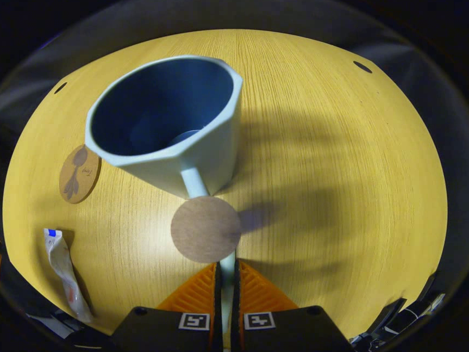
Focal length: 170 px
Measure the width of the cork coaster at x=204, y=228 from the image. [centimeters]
2.1
